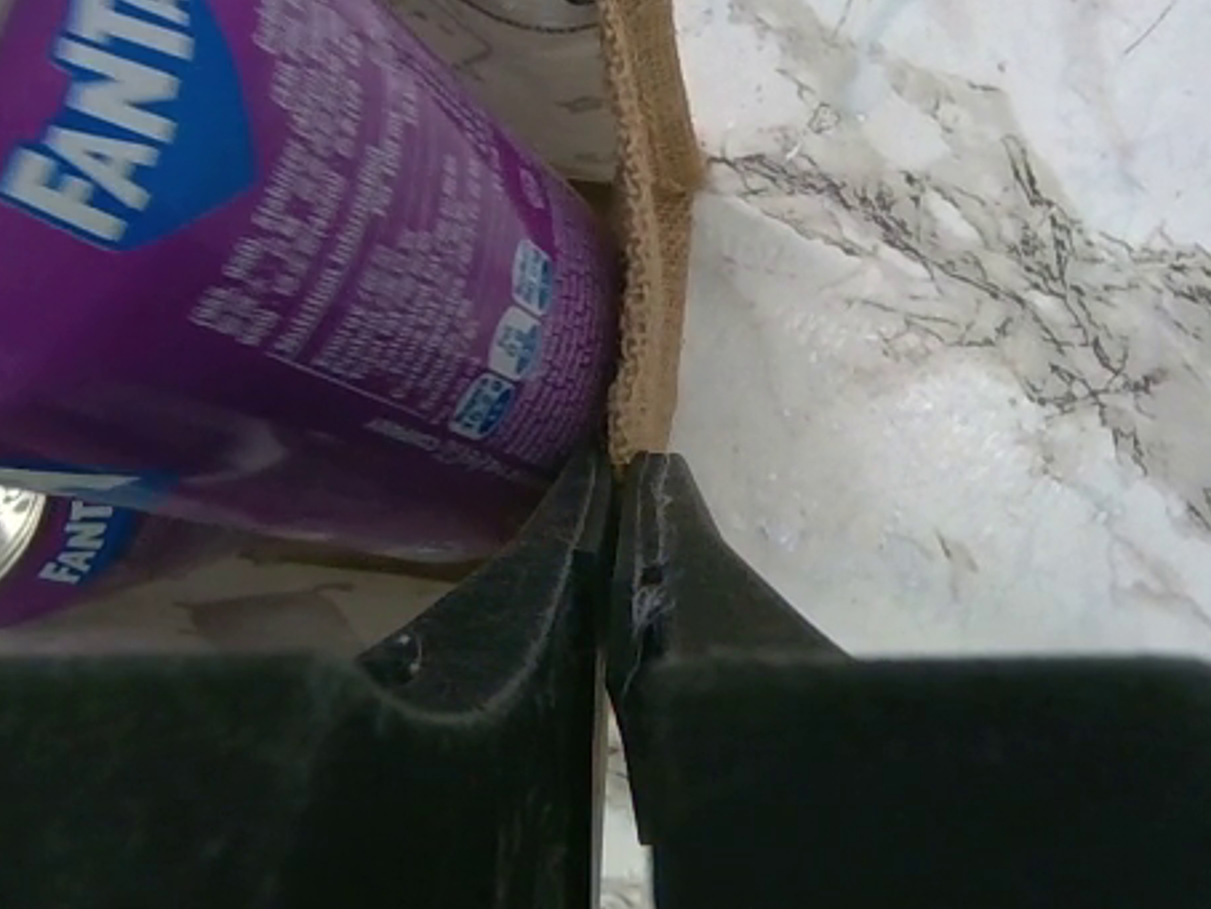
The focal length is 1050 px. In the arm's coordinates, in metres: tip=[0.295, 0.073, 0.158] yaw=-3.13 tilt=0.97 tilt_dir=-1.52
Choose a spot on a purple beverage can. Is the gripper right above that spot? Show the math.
Purple beverage can: at (180, 243)
Where the gripper would land: (677, 451)
Offset right in the image ≈ -0.028 m
Offset up in the image ≈ 0.019 m
Image right, in the arm's axes = (cos(yaw), sin(yaw)) = (cos(-3.13), sin(-3.13)) = (-1.000, -0.012)
Image up, in the arm's axes = (-sin(yaw), cos(yaw)) = (0.012, -1.000)
Move = offset right × image right + offset up × image up = -0.028 × (-1.000, -0.012) + 0.019 × (0.012, -1.000) = (0.028, -0.019) m
Goal = tip + move = (0.295, 0.073) + (0.028, -0.019) = (0.323, 0.054) m
Distance to move = √(0.028² + (-0.019)²) = 0.034 m
Lined up (within 0.02 m)? 0.034 ≥ 0.02, so no
